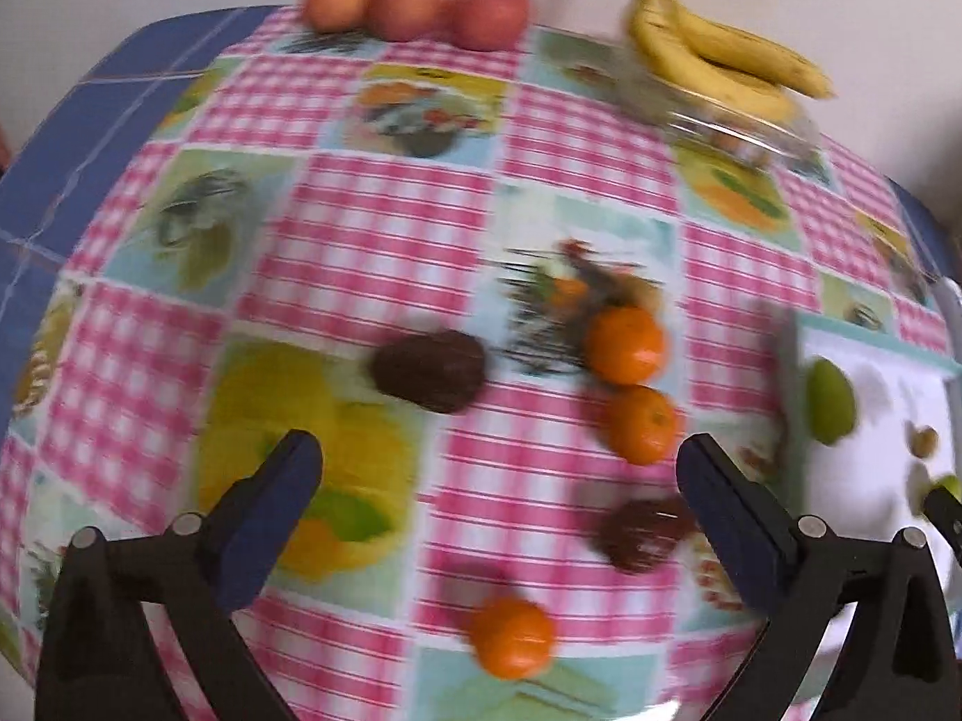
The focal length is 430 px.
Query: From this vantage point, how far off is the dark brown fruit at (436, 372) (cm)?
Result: The depth is 17.2 cm.
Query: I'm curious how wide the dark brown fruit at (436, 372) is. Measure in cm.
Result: I'd put it at 3.2 cm.
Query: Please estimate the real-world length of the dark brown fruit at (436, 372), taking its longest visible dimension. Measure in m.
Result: Probably 0.048 m.
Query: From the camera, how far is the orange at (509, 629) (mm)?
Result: It's 127 mm away.
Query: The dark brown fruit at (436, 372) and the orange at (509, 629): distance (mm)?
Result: Estimated: 109 mm.
